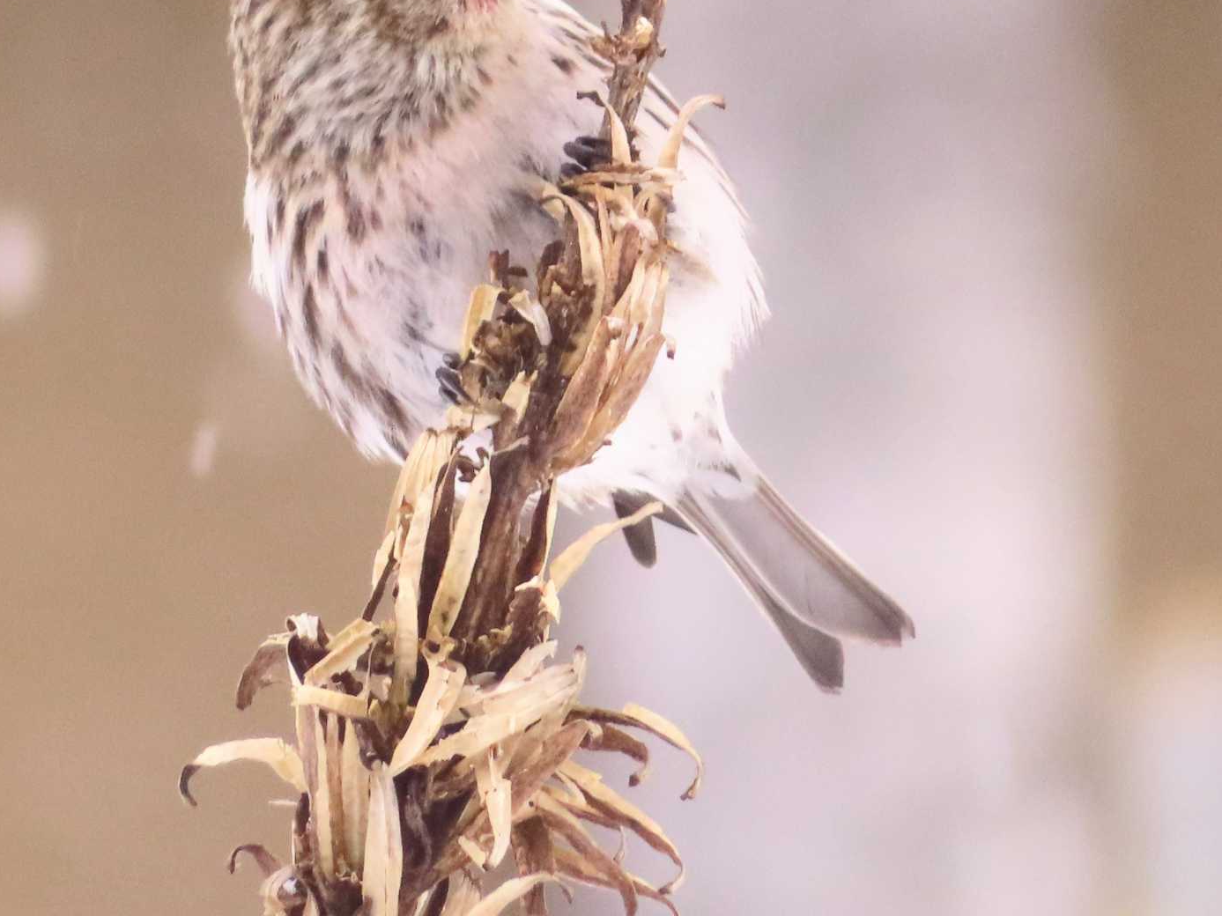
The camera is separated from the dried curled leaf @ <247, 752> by 9.6 in.
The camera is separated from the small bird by 12.0 in.
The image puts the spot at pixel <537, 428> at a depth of 9.7 in.
